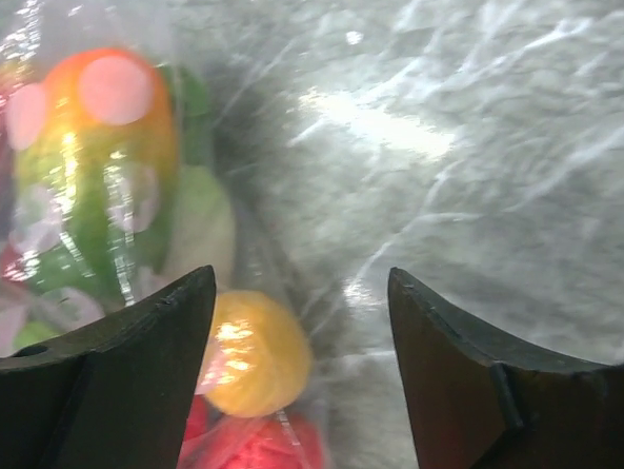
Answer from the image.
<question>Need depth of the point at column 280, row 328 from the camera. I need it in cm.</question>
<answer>around 20 cm</answer>
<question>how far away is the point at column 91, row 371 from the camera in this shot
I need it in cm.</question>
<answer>around 7 cm</answer>
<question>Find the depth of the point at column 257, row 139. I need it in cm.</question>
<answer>around 24 cm</answer>
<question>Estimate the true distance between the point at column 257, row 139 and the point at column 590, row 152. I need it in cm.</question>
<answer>around 17 cm</answer>
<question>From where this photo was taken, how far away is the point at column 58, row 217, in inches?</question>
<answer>around 6 in</answer>
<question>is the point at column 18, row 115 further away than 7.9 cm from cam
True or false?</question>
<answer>true</answer>
